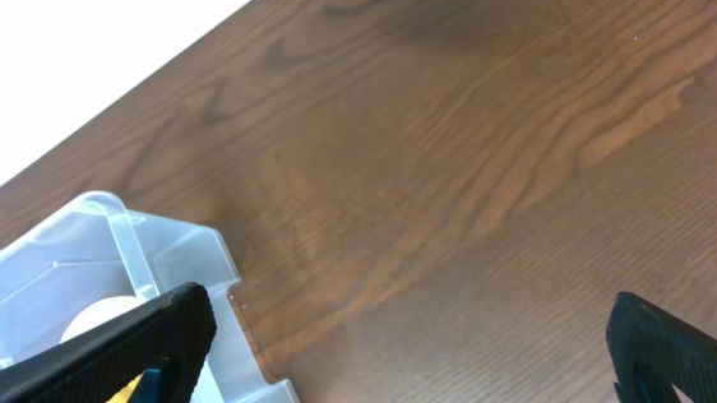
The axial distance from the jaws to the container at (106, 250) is 22.9 cm.
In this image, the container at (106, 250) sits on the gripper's left.
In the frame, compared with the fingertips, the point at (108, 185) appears higher.
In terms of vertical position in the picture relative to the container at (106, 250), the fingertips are further down.
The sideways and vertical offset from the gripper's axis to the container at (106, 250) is 26.6 cm left and 14.4 cm down.
